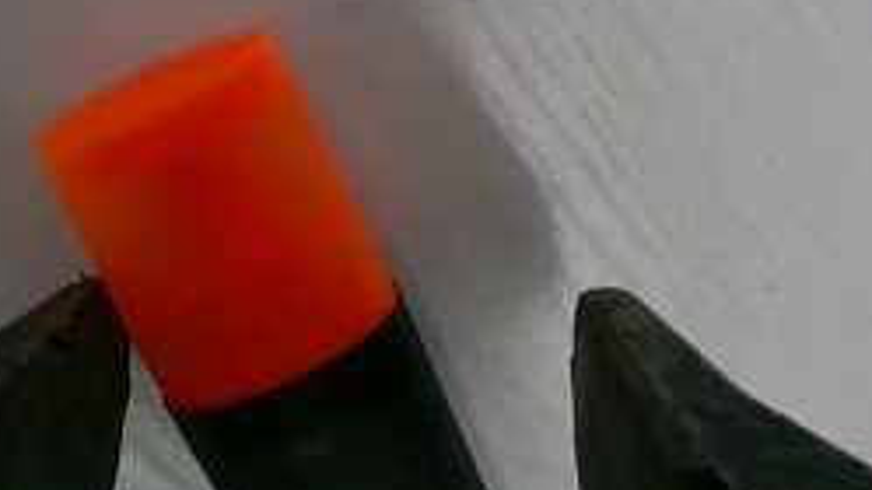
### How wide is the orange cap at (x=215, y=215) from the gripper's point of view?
about 2.6 cm

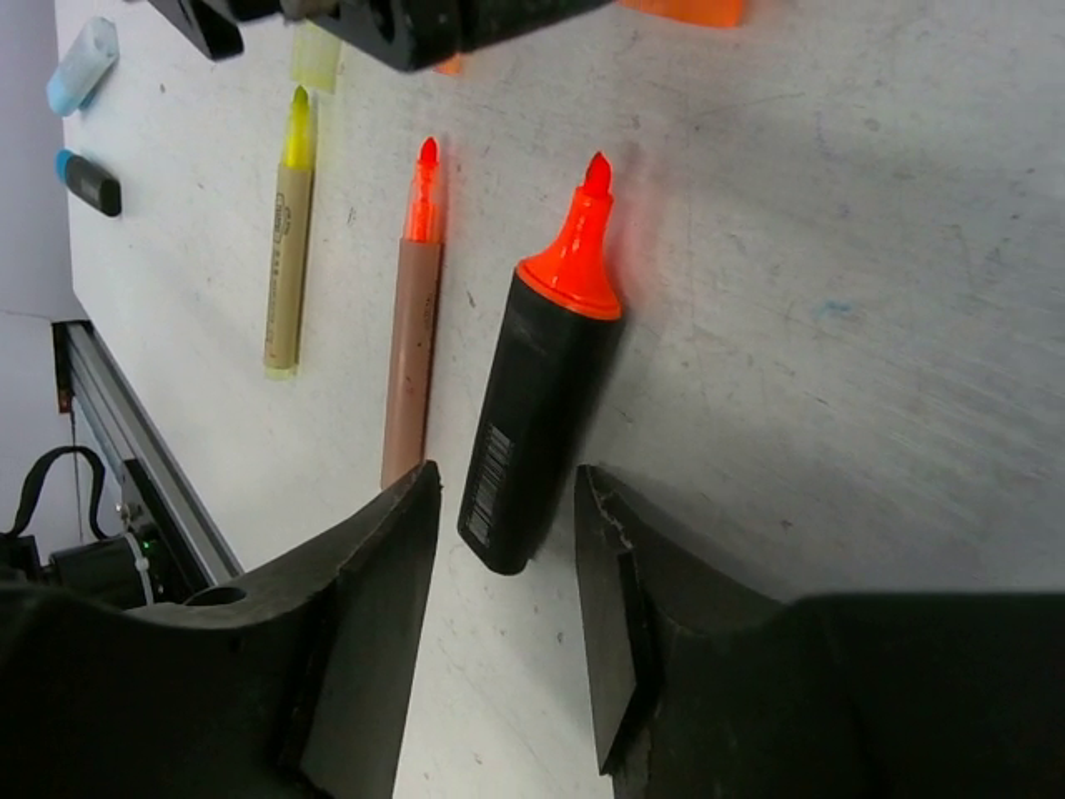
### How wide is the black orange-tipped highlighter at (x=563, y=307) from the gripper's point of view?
about 2.3 cm

